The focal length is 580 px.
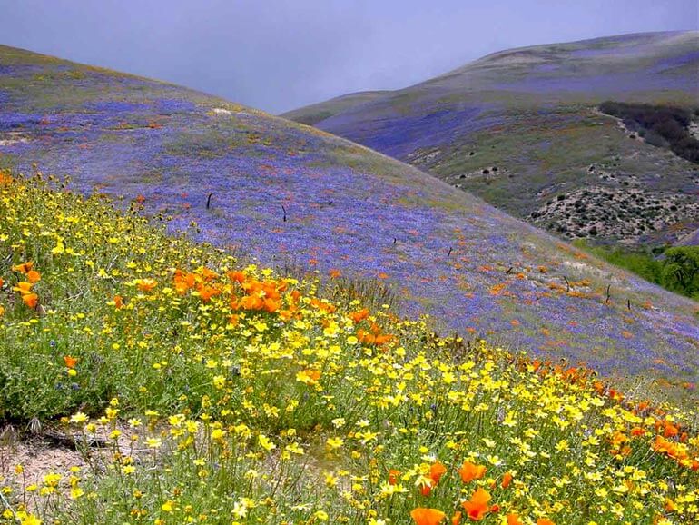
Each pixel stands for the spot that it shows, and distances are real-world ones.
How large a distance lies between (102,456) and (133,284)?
1.95 metres

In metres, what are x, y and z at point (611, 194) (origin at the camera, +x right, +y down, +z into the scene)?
(20.48, -5.29, 45.12)

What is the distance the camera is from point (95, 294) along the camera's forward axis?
5176mm

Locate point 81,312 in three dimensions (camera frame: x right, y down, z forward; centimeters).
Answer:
(-218, 40, 469)

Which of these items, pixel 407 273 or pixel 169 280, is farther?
pixel 407 273

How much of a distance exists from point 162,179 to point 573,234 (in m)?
30.7

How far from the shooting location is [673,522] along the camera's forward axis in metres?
3.76

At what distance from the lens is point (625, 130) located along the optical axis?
181 feet

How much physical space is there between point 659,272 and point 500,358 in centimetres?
2892

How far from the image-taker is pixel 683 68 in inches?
3029

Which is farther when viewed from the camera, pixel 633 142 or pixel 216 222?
pixel 633 142

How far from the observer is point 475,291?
53.3 ft

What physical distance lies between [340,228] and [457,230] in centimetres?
557

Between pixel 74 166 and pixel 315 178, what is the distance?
9.38m

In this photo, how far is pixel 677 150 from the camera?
2040 inches

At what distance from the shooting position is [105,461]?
3084mm

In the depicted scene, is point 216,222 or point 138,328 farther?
point 216,222

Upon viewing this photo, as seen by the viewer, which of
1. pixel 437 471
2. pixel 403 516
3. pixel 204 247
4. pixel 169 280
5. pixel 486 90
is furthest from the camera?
pixel 486 90

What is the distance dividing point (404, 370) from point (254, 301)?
150 cm

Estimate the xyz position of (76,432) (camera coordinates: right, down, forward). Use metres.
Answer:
(-1.77, 1.10, 3.74)

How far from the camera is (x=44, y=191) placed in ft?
27.7

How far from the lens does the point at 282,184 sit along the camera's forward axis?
23062mm

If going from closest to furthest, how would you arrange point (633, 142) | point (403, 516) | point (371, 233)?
point (403, 516) < point (371, 233) < point (633, 142)
